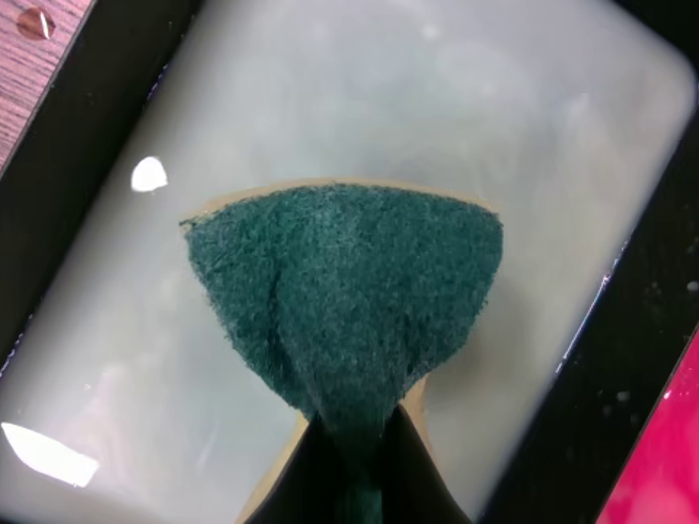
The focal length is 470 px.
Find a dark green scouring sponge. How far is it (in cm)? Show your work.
Position in the image: (344, 268)
Edges: (265, 381), (502, 235)
Size in the image = √((502 - 265)² + (381 - 235)²) = 278 px
Real size ≈ 5.0 cm
Depth = focal length · real size / size in the image = 470 · 5.0 / 278 = 8.5 cm
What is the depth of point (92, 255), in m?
0.150
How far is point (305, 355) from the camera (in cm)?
8.0
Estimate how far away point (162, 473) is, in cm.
15.9
